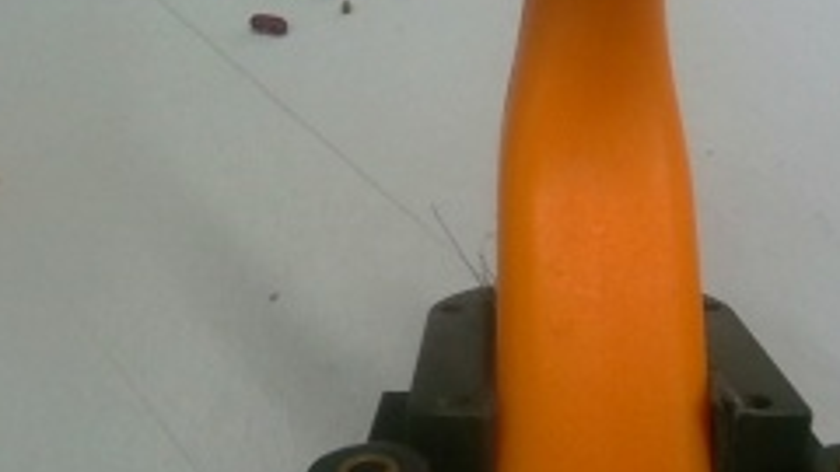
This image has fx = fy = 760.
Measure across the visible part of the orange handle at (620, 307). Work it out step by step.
Real span: about 2.3 cm
Edges: (498, 307), (701, 307)
Span in the image = 701 - 498 = 203 px
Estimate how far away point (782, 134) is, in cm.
24.6
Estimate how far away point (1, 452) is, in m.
0.198
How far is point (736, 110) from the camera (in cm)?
25.3
